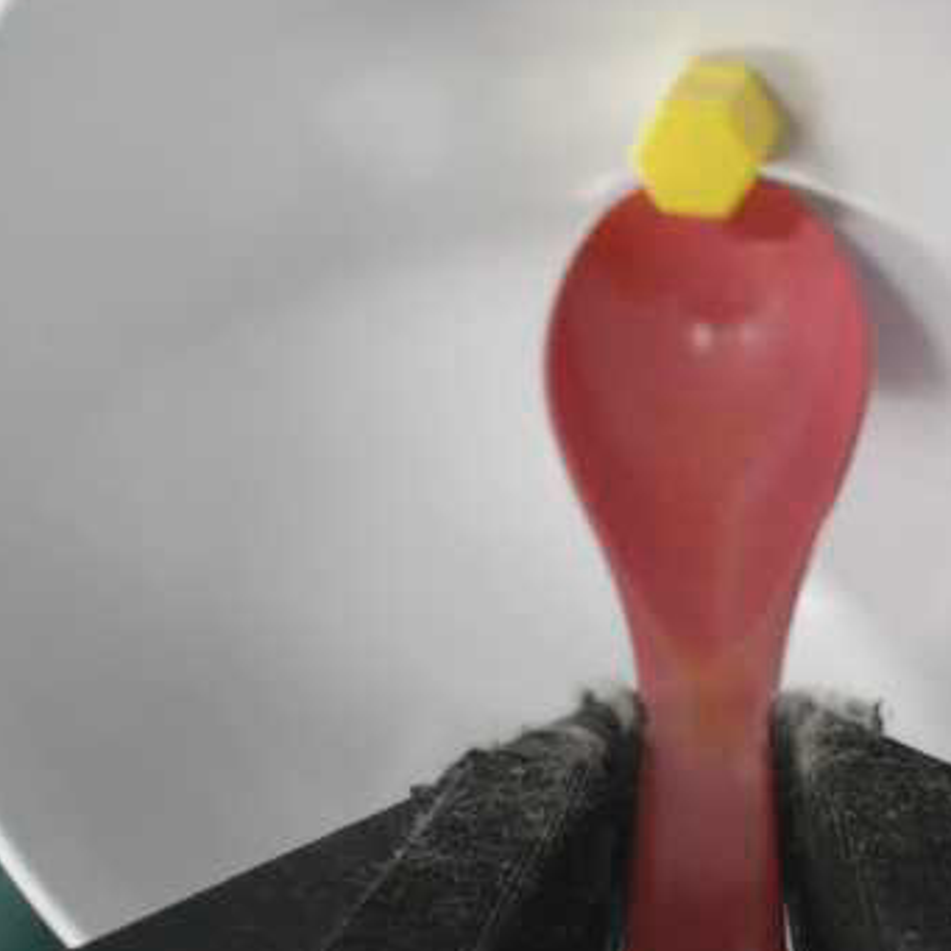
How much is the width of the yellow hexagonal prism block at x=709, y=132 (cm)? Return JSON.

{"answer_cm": 1.4}

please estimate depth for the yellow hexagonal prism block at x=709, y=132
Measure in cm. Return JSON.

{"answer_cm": 20.5}

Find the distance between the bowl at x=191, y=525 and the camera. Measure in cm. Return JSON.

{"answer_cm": 22.7}

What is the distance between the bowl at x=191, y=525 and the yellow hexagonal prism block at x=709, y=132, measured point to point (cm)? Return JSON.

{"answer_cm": 8.1}

